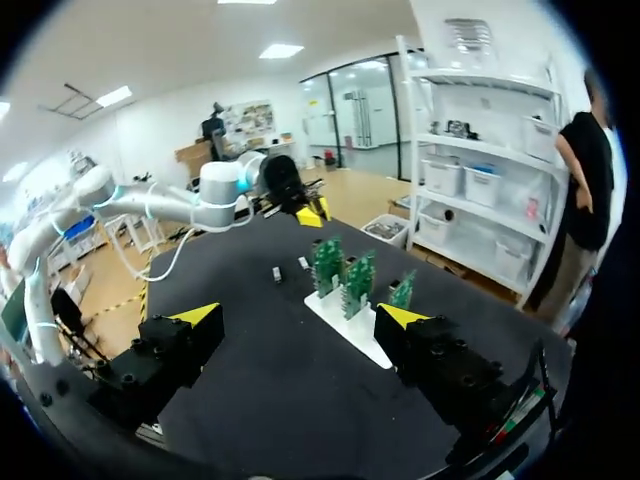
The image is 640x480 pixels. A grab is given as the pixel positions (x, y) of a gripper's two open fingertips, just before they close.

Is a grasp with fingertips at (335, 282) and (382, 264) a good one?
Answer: Yes

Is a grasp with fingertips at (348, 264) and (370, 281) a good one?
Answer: Yes

